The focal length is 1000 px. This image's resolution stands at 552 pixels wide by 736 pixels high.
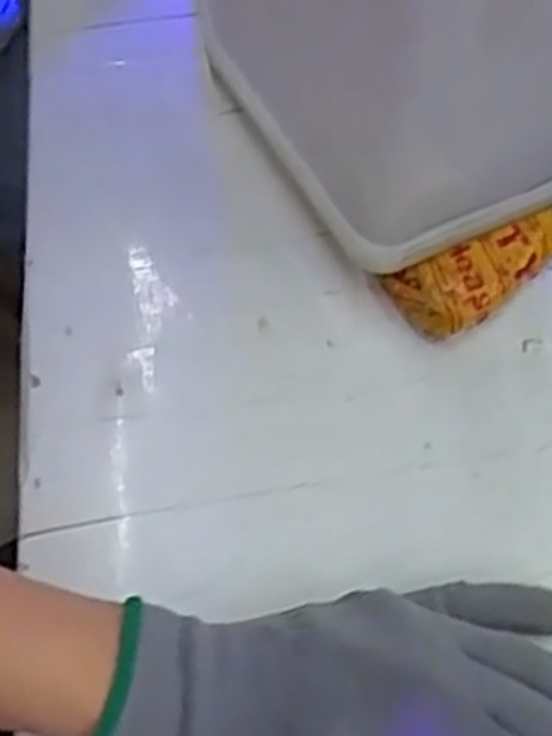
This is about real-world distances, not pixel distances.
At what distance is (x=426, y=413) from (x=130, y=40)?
9.41 inches

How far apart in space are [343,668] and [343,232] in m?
0.165

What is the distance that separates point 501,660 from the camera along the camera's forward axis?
327 mm

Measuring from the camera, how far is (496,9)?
1.014ft

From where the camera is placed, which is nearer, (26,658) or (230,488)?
(26,658)

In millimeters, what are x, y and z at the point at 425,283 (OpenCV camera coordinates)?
(61, -34, 408)

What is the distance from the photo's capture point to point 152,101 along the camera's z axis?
473 millimetres

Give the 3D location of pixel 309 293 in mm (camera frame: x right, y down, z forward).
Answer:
(14, -31, 424)

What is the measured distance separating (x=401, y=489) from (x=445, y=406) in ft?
0.131

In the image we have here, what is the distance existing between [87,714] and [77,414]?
125 millimetres

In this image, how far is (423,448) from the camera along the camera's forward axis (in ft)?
1.283

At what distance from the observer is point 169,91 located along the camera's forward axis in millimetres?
476

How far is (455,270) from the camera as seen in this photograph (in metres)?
0.406

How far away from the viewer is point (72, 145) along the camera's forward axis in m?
0.456

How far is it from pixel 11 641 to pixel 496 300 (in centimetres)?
22.3

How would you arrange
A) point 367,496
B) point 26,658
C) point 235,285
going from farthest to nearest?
1. point 235,285
2. point 367,496
3. point 26,658

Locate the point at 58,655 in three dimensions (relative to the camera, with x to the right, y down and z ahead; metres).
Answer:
(-0.063, 0.084, 0.311)

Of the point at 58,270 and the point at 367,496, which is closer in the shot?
the point at 367,496

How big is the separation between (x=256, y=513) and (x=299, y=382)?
0.056 metres

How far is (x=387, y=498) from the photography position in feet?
1.250

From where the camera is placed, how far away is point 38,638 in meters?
0.312

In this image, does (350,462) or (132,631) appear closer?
(132,631)

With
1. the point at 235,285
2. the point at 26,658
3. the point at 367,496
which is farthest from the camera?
the point at 235,285
